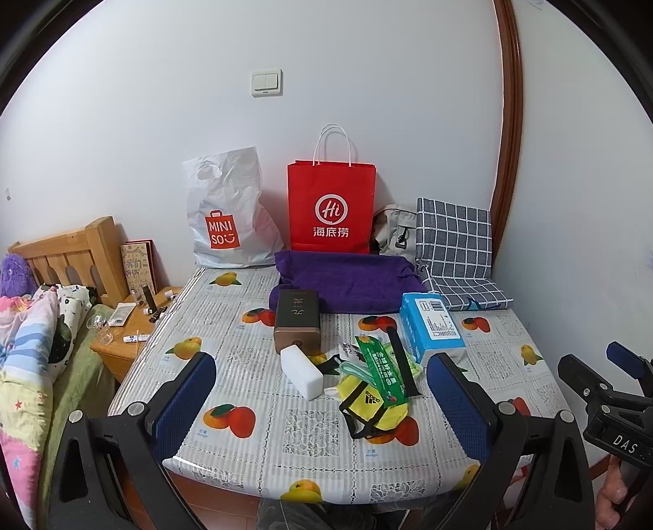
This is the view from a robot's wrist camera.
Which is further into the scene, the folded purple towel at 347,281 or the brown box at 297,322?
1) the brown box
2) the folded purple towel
2
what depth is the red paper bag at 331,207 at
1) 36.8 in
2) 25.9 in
2
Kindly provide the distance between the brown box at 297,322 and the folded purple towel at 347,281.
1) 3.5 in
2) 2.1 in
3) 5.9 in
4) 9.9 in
4
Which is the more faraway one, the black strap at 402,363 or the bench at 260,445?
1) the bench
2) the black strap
2
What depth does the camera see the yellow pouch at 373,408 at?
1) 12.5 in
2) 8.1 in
1
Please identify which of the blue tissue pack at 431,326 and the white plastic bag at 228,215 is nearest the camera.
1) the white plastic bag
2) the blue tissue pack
2
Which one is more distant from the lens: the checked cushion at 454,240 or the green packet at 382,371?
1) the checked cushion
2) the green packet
1
